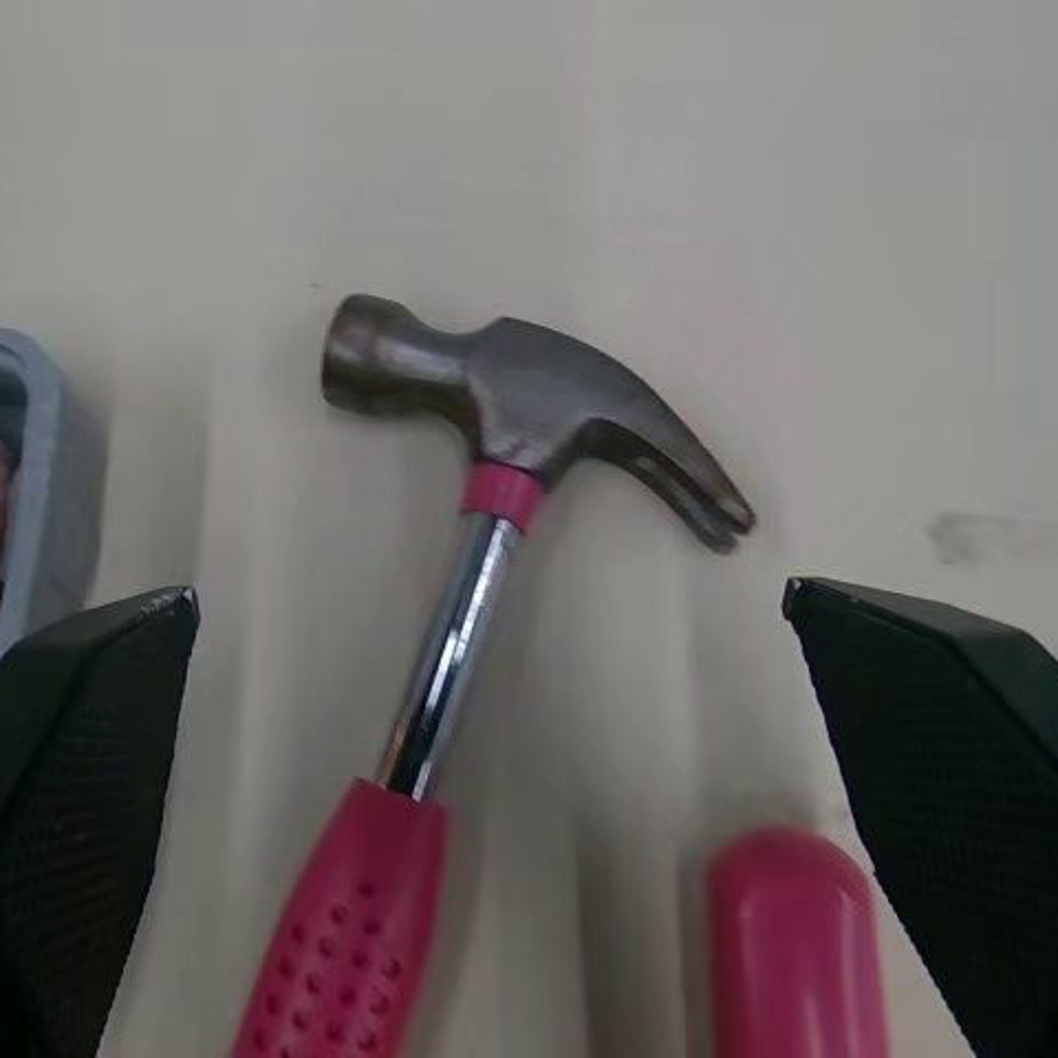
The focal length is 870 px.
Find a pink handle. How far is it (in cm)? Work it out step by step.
Position in the image: (342, 968)
Endpoints: (283, 913), (423, 962)
Size in pixels = √((423 - 283)² + (962 - 913)²) = 148 px
Actual size ≈ 2.0 cm
Depth = focal length · actual size / size in pixels = 870 · 2.0 / 148 = 11.8 cm
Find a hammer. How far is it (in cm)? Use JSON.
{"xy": [538, 402], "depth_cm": 13.3}
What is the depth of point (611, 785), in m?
0.127
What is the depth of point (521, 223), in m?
0.160
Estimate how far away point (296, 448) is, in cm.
15.0
